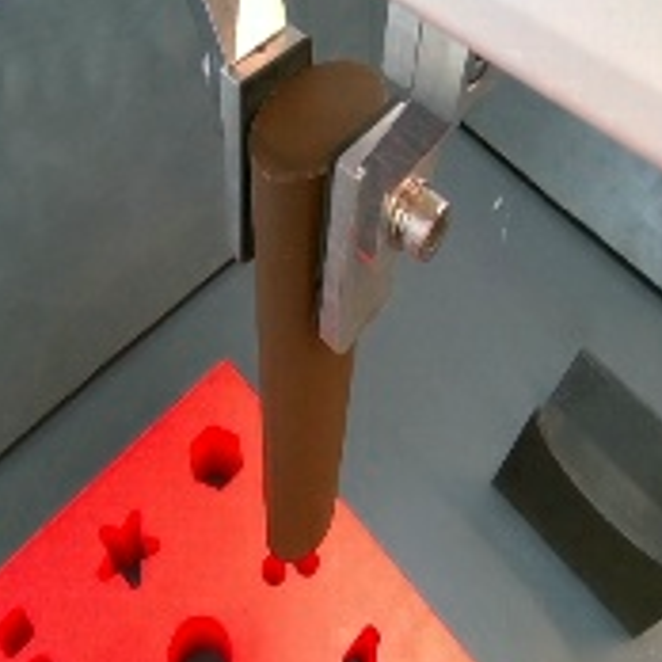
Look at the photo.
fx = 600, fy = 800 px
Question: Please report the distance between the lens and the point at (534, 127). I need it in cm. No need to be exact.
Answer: Estimated at 61 cm.

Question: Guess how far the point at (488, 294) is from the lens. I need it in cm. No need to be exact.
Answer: Somewhere near 54 cm.

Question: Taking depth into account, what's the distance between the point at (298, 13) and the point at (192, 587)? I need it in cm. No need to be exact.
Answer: It comes to 38 cm.

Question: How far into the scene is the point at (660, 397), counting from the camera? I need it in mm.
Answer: It's 514 mm away.

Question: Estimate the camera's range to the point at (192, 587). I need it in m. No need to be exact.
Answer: About 0.33 m.

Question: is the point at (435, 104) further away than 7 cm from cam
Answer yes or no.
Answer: yes

